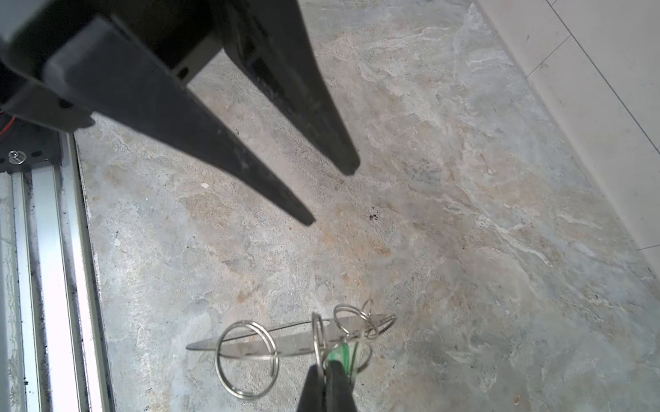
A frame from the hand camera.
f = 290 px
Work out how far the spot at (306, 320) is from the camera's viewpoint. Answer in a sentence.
Looking through the camera, the spot at (306, 320) is about 12.7 inches away.

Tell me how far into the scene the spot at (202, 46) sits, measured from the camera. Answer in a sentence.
The z-distance from the camera to the spot at (202, 46) is 4.5 inches.

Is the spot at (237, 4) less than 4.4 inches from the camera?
Yep

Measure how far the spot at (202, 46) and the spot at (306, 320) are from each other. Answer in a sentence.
The Euclidean distance from the spot at (202, 46) to the spot at (306, 320) measures 10.9 inches.

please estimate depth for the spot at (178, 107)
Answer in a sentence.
From where the picture was taken, the spot at (178, 107) is about 2.9 inches away.

